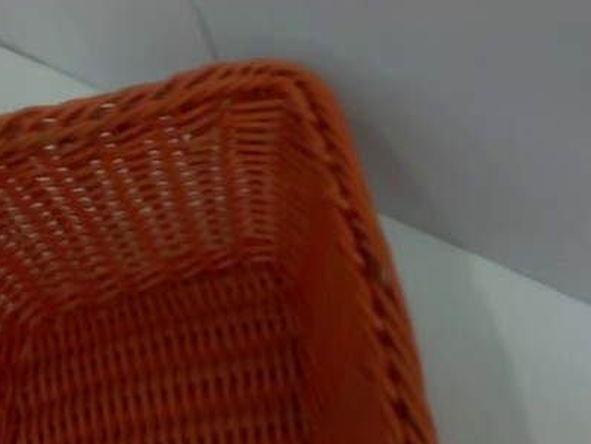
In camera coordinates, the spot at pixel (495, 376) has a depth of 34.3 cm.
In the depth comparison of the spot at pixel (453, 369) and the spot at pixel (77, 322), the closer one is the spot at pixel (453, 369).
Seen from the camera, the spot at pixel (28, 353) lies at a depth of 39.7 cm.
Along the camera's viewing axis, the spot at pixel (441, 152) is 34.1 cm out.
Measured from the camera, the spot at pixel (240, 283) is 39.8 cm away.
